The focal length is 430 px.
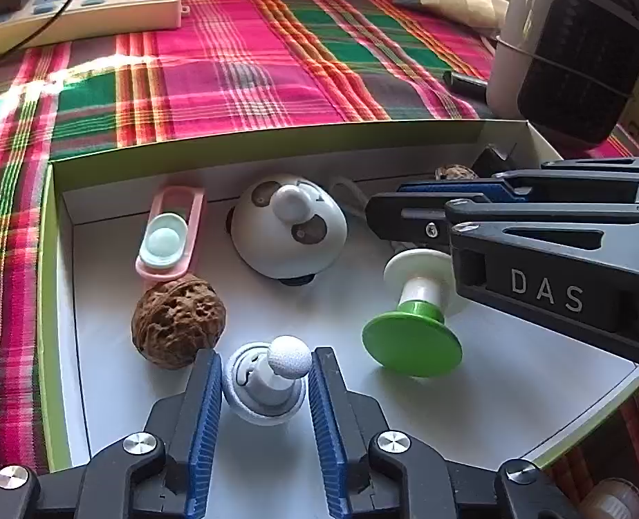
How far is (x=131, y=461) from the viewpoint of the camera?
6.8cm

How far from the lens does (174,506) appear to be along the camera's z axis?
0.207 ft

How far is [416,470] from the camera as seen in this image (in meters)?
0.071

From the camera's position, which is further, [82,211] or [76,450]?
[82,211]

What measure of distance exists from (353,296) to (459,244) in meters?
0.063

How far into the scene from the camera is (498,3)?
1.259ft

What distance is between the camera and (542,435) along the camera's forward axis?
0.139 m

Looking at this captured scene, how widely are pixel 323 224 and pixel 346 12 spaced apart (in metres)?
0.317

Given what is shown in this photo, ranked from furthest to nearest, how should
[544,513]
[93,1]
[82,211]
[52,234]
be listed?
[93,1] > [82,211] > [52,234] > [544,513]

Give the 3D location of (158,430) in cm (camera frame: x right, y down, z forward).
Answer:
(-3.3, 3.7, 8.0)

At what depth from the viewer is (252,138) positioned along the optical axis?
15.8 cm

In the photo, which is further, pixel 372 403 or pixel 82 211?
pixel 82 211

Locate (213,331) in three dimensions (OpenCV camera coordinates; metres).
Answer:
(-0.031, 0.021, 0.121)

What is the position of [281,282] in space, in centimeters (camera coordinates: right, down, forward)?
(-1.4, 0.8, 15.7)

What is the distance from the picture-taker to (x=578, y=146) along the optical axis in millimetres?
276

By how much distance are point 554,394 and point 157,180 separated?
7.18 inches

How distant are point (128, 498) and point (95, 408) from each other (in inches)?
2.62

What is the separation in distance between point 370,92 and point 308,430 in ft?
0.708

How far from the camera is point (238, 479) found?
0.112 metres

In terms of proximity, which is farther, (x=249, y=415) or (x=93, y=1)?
(x=93, y=1)

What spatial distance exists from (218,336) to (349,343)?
0.048 meters

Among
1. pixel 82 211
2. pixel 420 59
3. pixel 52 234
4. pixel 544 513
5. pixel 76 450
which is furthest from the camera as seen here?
pixel 420 59

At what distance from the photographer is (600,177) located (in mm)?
123
